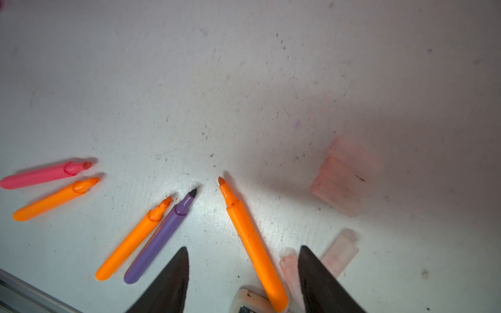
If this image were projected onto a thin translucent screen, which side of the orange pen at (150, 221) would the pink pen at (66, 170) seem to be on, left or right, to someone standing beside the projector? left
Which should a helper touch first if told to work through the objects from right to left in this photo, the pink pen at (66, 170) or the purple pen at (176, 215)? the purple pen
